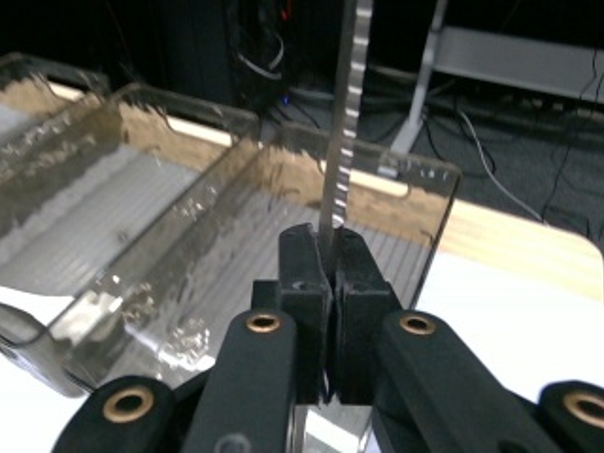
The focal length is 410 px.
1. Estimate the real-world distance between the point at 119,278 and the point at 416,338. Give it in cm. Roughly is fine. Tell me briefly.
Estimated: 24 cm.
2. Estimate the real-world distance between the point at 603,129 and the point at 106,397. Give it in cm. Roughly is fine. Tell me briefly.
Estimated: 206 cm.
3. Estimate the real-world distance between the point at 595,53 and the point at 550,263. Give it in cm. Roughly is fine. Tell me briefly.
Estimated: 129 cm.
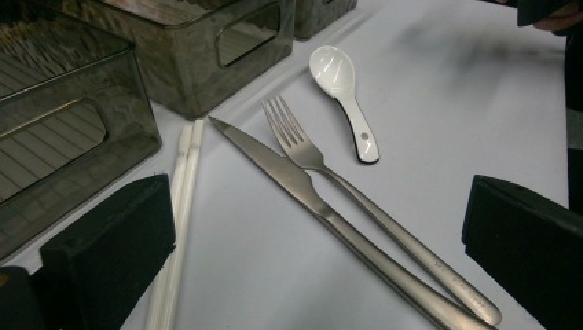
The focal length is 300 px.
4. Estimate the real-world distance between the point at 454,294 and the chopsticks @ 184,179. Give it in cm. Roughly is fine. Tell me briefly.
Estimated: 17 cm.
5. Estimate the real-world distance between the point at 420,30 and the point at 393,84. Give it in cm. Roughly is fine. Tell me briefly.
Estimated: 14 cm.
6. Estimate the real-world distance between the point at 172,180 and the point at 160,37. Give it in cm. Roughly is fine. Tell me briefly.
Estimated: 9 cm.
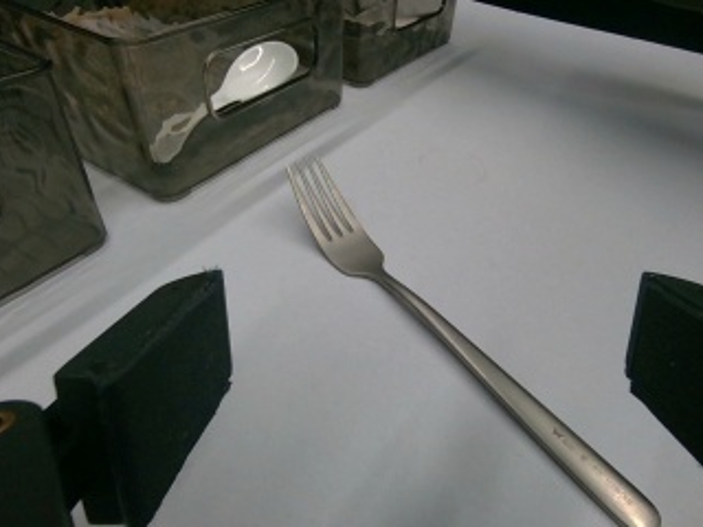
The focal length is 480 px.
7. Estimate the real-world distance between the point at 141,189 and the spoon @ 253,66. Give it in cm. Roughly is fine. Tell me briefly.
Estimated: 9 cm.
8. Estimate the real-world distance between the point at 491,352 and the fork @ 449,330. Give it in cm. Roughly is fine. Tell me briefly.
Estimated: 2 cm.
9. Estimate the real-world distance between the point at 73,427 and the point at 581,290. Give it in cm. Roughly is fine. Tell me briefly.
Estimated: 20 cm.
